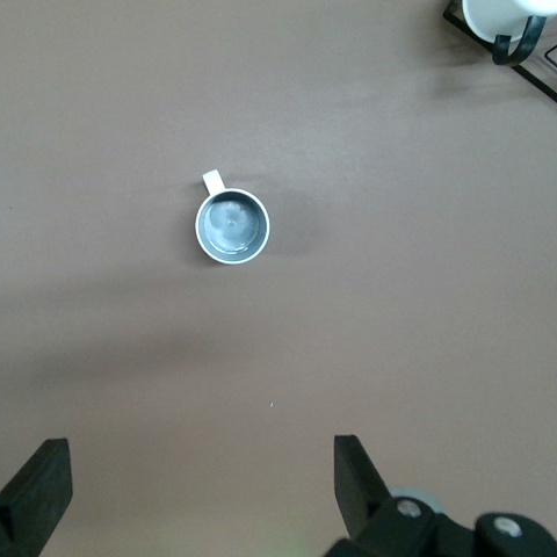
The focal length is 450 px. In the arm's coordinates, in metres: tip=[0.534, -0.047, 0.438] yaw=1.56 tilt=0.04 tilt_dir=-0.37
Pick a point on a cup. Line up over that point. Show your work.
Cup: pixel (232, 223)
Going straight down, the gripper lands at: (226, 275)
Gap right in the picture ≈ 0.008 m
Gap up in the picture ≈ 0.070 m
Picture right, in the arm's axes = (cos(yaw), sin(yaw)) = (cos(1.56), sin(1.56)) = (0.011, 1.000)
Picture up, in the arm's axes = (-sin(yaw), cos(yaw)) = (-1.000, 0.011)
Move = gap right × picture right + gap up × picture up = 0.008 × (0.011, 1.000) + 0.070 × (-1.000, 0.011) = (-0.070, 0.009) m
Target = tip + move = (0.534, -0.047) + (-0.070, 0.009) = (0.464, -0.038) m
Length of the move = √((-0.070)² + 0.009²) = 0.071 m
Lined up before the move (within 0.02 m)? 0.071 ≥ 0.02, so no
